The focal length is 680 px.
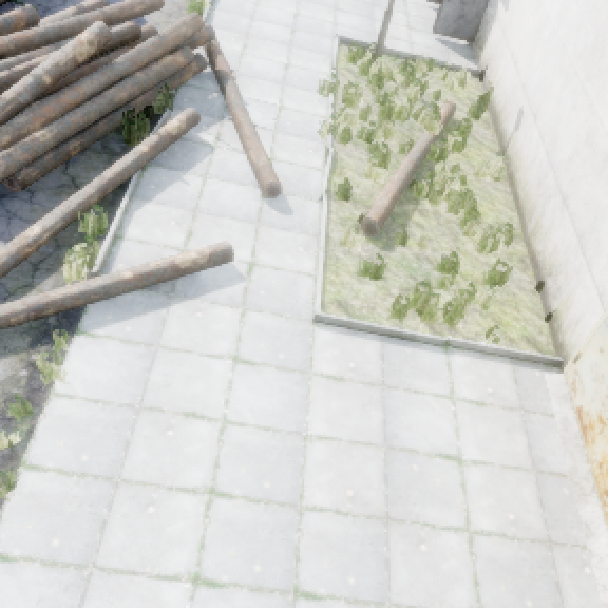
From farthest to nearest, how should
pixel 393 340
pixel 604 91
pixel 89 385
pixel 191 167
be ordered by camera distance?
pixel 191 167, pixel 604 91, pixel 393 340, pixel 89 385

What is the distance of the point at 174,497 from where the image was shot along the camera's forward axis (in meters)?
7.23

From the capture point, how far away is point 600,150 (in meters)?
10.1

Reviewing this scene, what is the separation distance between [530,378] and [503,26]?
33.3ft

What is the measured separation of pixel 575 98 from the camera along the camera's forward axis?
11.4 m

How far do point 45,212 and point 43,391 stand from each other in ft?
11.0

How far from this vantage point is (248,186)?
1172 cm

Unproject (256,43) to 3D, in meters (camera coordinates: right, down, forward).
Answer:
(-1.02, -5.88, 15.91)

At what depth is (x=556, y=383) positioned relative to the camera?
9625 mm

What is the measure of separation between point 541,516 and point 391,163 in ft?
25.0

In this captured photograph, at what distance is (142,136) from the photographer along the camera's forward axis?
12.1 meters

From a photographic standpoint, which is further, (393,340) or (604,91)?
(604,91)

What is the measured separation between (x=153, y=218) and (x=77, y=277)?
1.77m

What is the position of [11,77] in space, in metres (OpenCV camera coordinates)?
(-4.46, -3.46, 10.95)

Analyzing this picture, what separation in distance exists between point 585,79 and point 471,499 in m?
7.32

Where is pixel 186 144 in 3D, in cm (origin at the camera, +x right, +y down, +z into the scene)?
(-202, -277, 1228)

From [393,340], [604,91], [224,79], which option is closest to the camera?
[393,340]

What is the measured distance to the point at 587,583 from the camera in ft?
24.2

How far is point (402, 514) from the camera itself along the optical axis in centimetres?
760

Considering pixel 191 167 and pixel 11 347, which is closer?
pixel 11 347

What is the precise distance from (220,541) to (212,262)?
4.21 m

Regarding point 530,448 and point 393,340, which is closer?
point 530,448

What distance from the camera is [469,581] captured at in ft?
23.4
